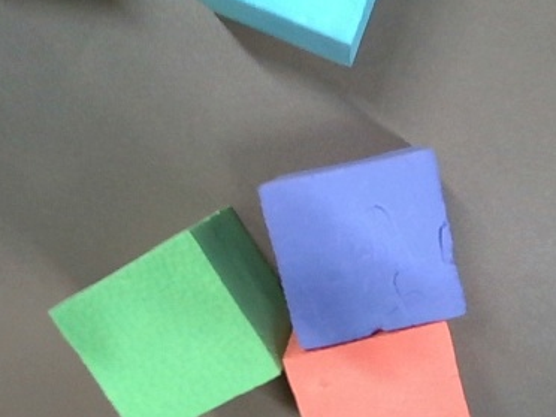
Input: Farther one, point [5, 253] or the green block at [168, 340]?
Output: I think point [5, 253].
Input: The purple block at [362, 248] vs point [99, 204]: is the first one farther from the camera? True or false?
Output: False.
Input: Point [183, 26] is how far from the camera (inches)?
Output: That's 10 inches.
